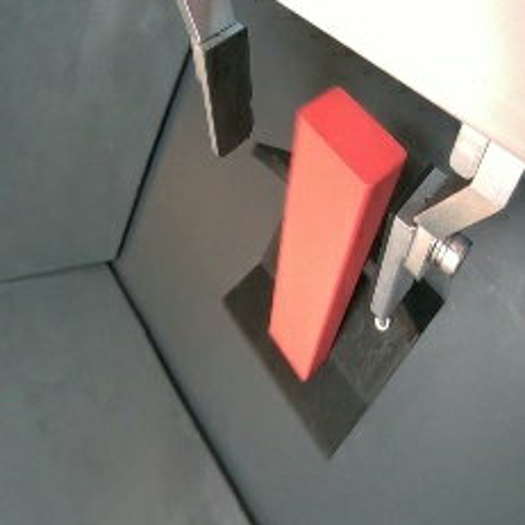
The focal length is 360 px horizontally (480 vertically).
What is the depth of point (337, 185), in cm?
14.3
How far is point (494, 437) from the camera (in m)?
0.217
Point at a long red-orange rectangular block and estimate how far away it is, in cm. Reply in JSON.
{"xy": [344, 176], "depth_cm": 13.8}
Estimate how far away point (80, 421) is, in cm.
35.3
